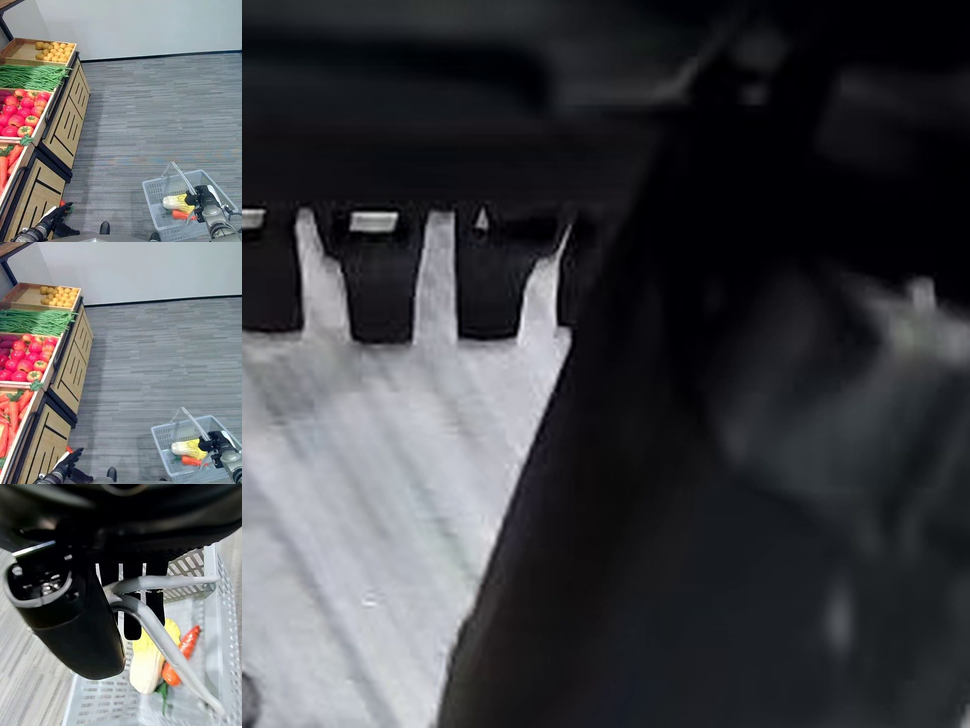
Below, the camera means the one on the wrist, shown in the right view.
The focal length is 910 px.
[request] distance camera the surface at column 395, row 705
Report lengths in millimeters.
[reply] The surface at column 395, row 705 has a depth from the camera of 648 mm.
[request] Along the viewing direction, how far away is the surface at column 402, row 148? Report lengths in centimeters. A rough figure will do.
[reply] The range from the camera to the surface at column 402, row 148 is 6 cm.
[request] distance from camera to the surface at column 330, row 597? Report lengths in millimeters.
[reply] In camera coordinates, the surface at column 330, row 597 has a depth of 648 mm.
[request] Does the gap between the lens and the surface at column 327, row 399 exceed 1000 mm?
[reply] no
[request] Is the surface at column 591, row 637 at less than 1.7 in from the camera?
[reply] no
